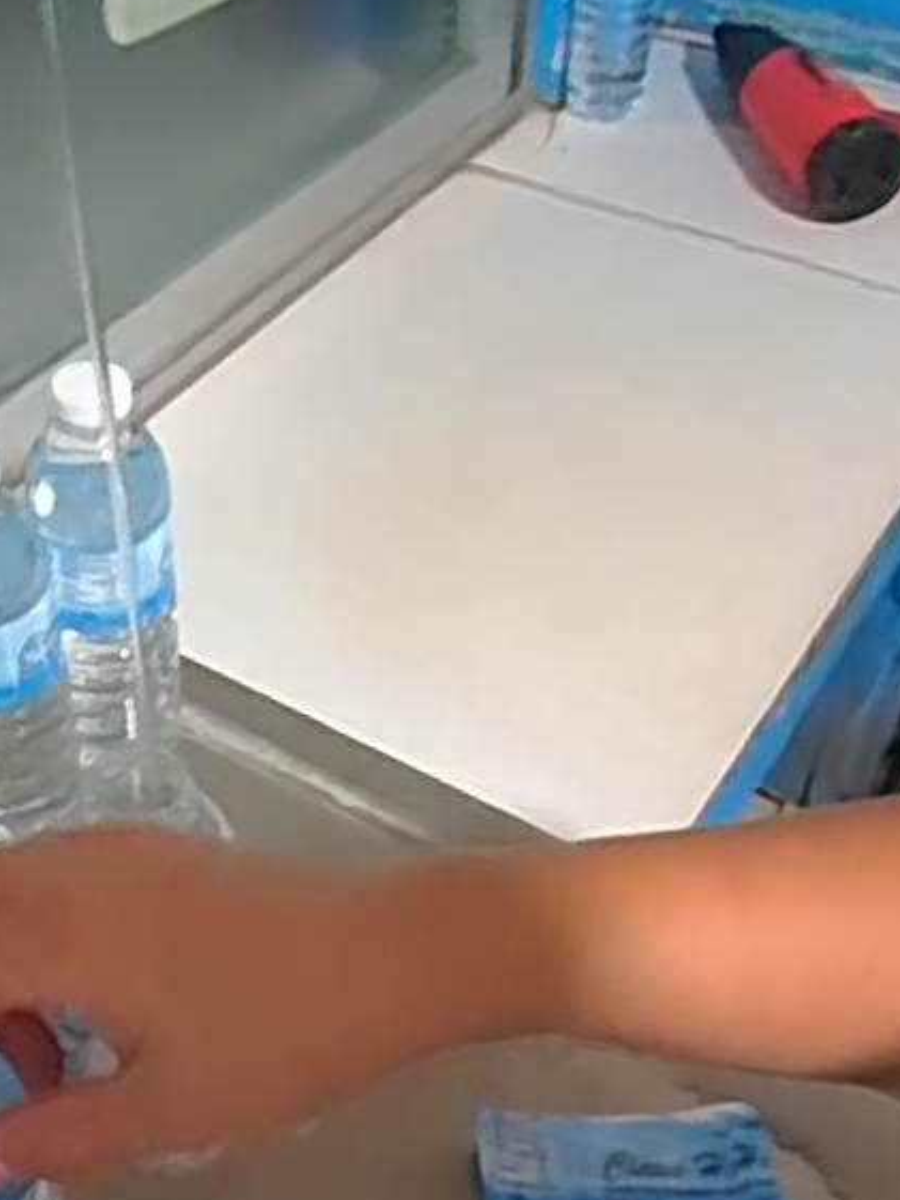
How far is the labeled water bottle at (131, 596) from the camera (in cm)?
67.1
